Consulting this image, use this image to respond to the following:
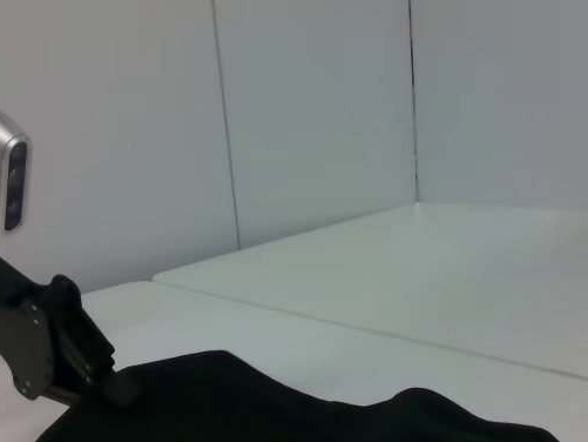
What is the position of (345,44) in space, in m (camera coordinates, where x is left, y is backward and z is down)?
(-0.083, -1.164, -0.285)

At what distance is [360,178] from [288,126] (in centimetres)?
18.2

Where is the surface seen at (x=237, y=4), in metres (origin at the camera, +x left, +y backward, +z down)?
(0.080, -1.031, -0.308)

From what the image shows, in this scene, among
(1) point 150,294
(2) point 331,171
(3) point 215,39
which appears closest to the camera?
(1) point 150,294

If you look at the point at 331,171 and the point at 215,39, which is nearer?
the point at 215,39

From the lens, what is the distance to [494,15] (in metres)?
1.127

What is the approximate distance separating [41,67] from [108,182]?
0.162 m

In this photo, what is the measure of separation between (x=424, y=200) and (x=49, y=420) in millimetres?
913

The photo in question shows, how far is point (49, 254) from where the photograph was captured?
2.955ft

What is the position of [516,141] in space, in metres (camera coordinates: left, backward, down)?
(-0.354, -1.142, -0.126)

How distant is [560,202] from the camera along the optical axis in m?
1.110

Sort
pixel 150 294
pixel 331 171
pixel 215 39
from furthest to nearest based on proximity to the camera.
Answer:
pixel 331 171
pixel 215 39
pixel 150 294

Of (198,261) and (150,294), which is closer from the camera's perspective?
(150,294)

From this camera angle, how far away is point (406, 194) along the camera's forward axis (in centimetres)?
129.7

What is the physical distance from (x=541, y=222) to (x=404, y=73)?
372 millimetres

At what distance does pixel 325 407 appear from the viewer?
18.30 inches

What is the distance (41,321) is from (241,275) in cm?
49.8

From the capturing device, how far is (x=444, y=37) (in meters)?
1.204

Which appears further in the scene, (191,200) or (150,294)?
(191,200)

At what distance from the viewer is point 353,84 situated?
118.5 cm

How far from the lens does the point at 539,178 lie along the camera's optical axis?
1.126 m

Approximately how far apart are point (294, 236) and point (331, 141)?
6.76 inches

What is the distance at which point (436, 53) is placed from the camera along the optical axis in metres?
1.222
